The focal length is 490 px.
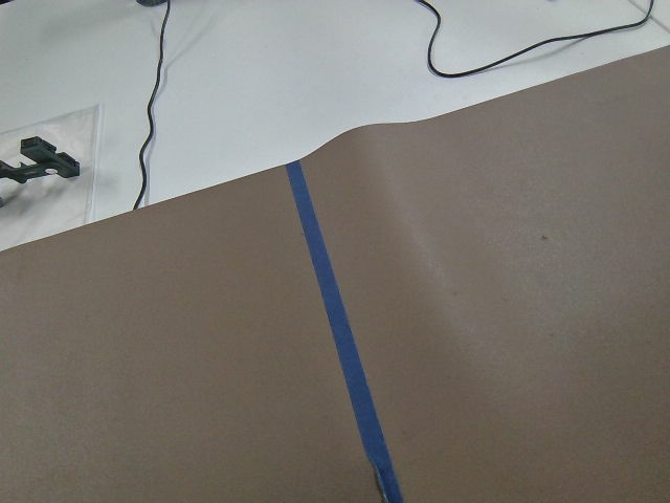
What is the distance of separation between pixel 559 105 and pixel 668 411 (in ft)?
0.665

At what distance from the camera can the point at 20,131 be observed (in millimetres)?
592

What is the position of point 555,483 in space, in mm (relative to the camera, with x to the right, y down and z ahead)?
(91, 95, 202)

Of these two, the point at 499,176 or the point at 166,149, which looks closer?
the point at 499,176

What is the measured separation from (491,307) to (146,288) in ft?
0.660

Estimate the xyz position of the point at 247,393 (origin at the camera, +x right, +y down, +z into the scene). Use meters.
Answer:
(-0.045, 0.071, 0.248)

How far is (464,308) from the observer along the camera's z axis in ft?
0.829

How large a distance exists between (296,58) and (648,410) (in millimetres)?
516

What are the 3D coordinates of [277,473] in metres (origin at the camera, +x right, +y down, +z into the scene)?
(-0.026, 0.100, 0.223)

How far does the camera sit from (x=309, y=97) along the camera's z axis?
0.542 meters

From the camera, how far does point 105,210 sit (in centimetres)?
49.3

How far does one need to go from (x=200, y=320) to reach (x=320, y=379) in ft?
0.265

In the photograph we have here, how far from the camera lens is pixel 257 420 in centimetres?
23.9

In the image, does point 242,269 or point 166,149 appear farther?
point 166,149

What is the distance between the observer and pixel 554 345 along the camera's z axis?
23.4 centimetres

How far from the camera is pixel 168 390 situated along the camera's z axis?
256mm

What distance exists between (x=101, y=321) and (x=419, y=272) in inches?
7.43

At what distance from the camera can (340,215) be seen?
0.990 ft

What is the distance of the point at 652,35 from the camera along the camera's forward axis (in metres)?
0.507

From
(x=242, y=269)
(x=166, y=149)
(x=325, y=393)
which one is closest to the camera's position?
(x=325, y=393)

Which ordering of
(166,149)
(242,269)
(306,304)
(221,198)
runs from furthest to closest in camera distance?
1. (166,149)
2. (221,198)
3. (242,269)
4. (306,304)

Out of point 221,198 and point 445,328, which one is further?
point 221,198

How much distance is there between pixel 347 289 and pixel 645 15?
1.650ft
